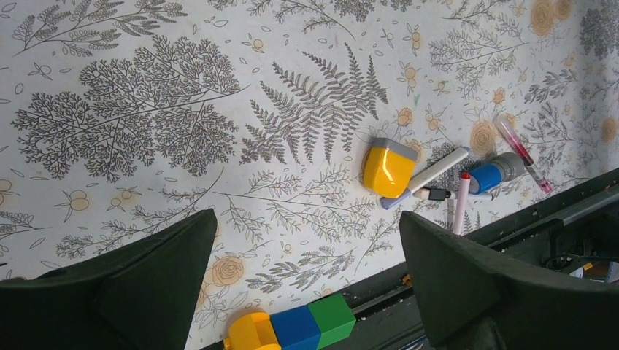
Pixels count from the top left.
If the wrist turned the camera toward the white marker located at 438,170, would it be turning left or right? right
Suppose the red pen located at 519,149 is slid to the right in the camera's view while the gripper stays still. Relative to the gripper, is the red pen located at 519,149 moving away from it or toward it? away from it
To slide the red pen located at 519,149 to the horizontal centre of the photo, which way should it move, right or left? left
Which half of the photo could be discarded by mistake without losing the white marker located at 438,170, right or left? left
